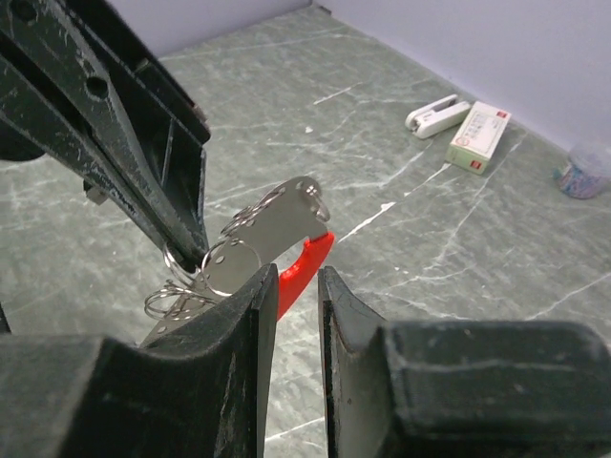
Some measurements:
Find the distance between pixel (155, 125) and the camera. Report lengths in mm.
187 millimeters.

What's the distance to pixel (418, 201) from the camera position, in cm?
48.9 centimeters.

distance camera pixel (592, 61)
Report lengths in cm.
49.0 centimeters.

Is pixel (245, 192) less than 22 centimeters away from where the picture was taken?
No.

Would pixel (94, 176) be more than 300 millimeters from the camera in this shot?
No.

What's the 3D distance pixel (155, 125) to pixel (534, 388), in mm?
195 millimeters.

